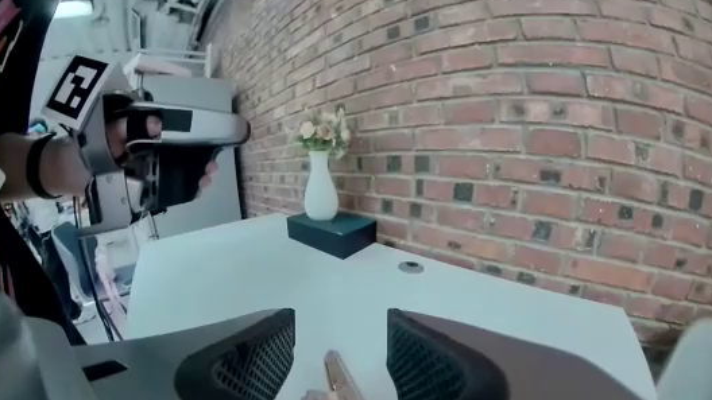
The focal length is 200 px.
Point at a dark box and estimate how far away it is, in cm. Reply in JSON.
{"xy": [345, 235], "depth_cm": 50.7}
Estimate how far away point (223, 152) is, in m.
1.116
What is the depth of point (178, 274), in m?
0.434
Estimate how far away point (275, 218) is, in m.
0.921
